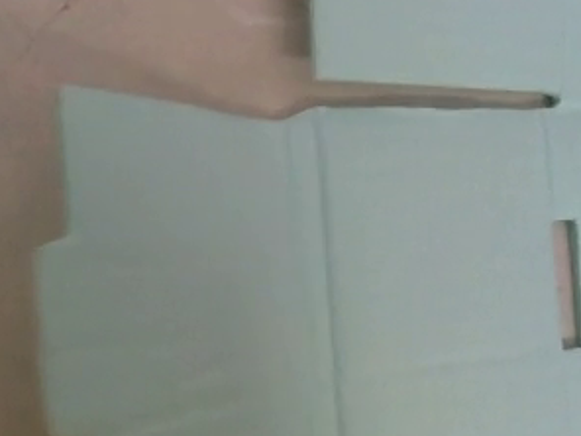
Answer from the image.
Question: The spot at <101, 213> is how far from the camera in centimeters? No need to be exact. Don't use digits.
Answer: Nine centimetres

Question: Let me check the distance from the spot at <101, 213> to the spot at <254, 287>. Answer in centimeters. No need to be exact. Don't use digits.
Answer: Two centimetres

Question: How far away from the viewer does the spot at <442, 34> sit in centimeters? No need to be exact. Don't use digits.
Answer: Twelve centimetres

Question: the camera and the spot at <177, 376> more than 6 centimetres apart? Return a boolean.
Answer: True

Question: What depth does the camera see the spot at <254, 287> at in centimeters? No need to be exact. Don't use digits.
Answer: Ten centimetres

